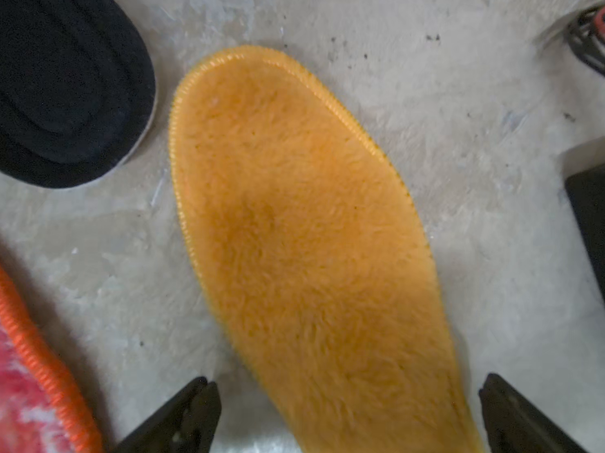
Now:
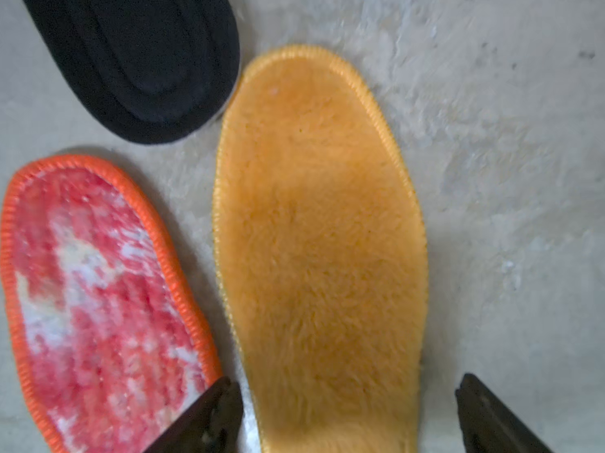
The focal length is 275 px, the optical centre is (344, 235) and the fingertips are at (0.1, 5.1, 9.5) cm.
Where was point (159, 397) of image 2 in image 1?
out of view
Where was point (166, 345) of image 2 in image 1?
[19, 409]
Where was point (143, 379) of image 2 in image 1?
out of view
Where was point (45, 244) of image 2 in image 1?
out of view
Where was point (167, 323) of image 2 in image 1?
[16, 384]
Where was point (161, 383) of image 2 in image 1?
out of view
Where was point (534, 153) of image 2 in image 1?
[398, 138]
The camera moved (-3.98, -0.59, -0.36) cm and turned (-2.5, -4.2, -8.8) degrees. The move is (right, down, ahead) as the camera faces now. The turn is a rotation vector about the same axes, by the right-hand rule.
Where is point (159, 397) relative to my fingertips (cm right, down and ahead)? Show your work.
Match in image 1: out of view, so can't triangulate
Estimated depth ≈ 10.4 cm
Right of the camera ≈ -7.0 cm
Down from the camera ≈ 5.7 cm
Offset = (right, down, depth) − fingertips = (-7.0, 5.7, 10.4) − (0.1, 5.1, 9.5) = (-7.1, 0.6, 0.9) cm
Would closing now pinch that exact spot? no
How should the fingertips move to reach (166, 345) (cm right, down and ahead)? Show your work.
Match in image 1: (19, 409)
Lens distortion: small
Without the rotation = (19, 409) rotated by (2.5, 4.2, 8.8) degrees = (51, 335)
Disparity in x = 51 − 166 = -115 px
Pixels from centre = 51 − 344 = -293 px
Depth = (focal length × move right − pixels from centre × move ahead) / disparity = (275 × (-3.98) − (-293) × (-0.36)) / (-115) = (-1094.5 − 105.48) / (-115) = -1199.98 / (-115) = 10.4 cm
Right of the camera ≈ -6.7 cm
Down from the camera ≈ 3.9 cm
Offset = (right, down, depth) − fingertips = (-6.7, 3.9, 10.4) − (0.1, 5.1, 9.5) = (-6.8, -1.2, 0.9) cm
Would closing now pinch that exact spot? no
